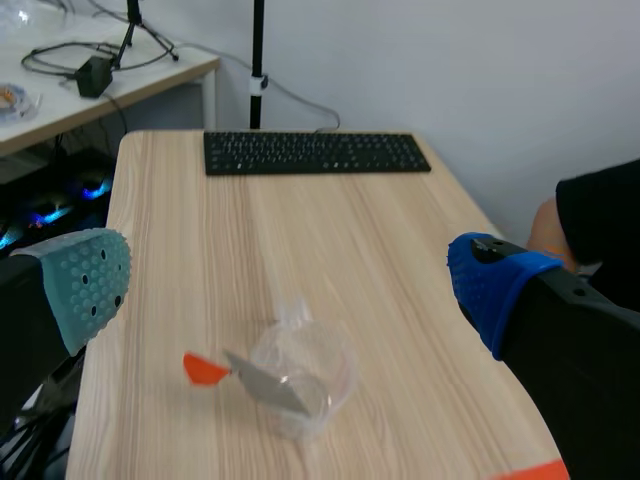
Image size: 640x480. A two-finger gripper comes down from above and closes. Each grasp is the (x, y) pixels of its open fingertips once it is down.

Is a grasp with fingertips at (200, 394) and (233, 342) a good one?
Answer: No

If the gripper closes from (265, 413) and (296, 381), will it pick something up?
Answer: Yes

